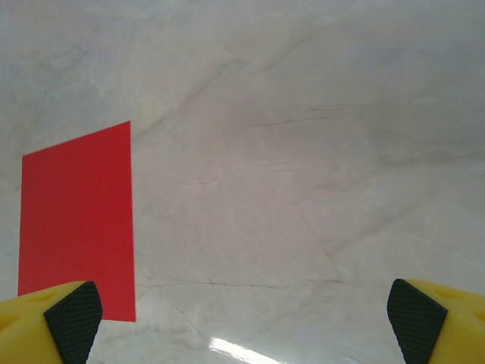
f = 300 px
Q: lateral offset of the red paper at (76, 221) from the end effector's fingertips. Use a full sentence.
A: The arm's lateral step to align the jaws with the red paper is 17.6 centimeters left.
Q: Would the hand remain short of the red paper following a 9 centimeters forward move along its axis? Return a boolean.
A: True
